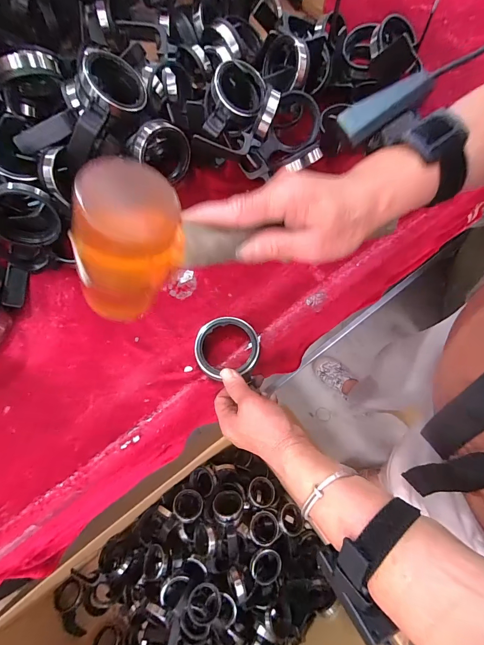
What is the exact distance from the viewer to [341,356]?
114.8cm

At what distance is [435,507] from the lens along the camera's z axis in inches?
15.00

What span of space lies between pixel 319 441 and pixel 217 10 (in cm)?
107.3

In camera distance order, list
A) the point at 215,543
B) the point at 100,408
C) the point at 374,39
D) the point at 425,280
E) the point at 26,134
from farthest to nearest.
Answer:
1. the point at 425,280
2. the point at 215,543
3. the point at 374,39
4. the point at 26,134
5. the point at 100,408

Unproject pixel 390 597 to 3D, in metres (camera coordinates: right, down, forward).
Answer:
(0.099, 0.182, 0.206)

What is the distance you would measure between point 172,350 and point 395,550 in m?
0.278

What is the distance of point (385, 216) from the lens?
236 millimetres

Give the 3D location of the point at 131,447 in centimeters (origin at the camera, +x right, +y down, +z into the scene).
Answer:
(-11.5, 13.3, 34.3)

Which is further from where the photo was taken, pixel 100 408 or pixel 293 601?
pixel 293 601

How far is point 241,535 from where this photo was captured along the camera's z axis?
775mm

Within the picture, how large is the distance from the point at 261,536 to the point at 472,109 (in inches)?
34.77

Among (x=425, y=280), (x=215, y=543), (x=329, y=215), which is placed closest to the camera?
(x=329, y=215)

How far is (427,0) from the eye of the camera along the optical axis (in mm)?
622

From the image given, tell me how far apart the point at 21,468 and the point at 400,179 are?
440 millimetres

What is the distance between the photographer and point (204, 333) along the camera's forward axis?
365mm

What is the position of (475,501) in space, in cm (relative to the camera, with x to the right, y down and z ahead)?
(20.7, 16.0, 27.8)

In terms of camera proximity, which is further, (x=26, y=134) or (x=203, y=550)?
(x=203, y=550)

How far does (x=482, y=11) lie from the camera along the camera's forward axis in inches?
23.46

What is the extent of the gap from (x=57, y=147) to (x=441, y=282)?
1015 millimetres

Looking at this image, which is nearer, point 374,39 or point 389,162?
point 389,162

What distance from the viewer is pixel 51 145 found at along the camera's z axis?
40.6 cm

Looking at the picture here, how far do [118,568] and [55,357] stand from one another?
702 mm

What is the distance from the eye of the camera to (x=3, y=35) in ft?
1.595
